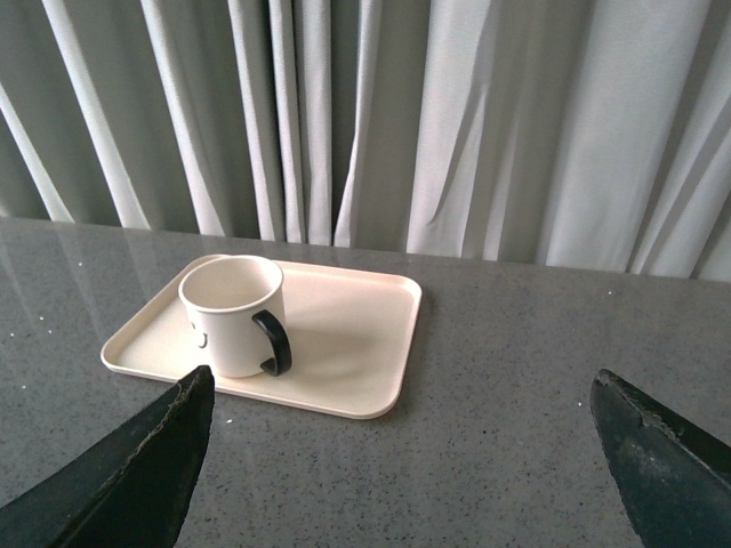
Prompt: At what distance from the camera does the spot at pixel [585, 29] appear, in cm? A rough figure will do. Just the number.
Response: 46

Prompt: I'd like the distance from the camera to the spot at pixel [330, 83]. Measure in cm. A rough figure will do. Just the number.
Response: 53

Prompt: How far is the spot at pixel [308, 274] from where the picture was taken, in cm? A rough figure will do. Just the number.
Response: 59

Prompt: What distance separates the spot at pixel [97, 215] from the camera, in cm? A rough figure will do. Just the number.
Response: 75

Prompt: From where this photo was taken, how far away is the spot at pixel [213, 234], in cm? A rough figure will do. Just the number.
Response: 69

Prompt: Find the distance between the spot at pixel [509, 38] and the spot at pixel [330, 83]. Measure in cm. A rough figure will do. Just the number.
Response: 20

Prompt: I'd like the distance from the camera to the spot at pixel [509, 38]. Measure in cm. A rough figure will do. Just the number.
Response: 45

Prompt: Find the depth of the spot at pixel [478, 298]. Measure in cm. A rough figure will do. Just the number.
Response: 55

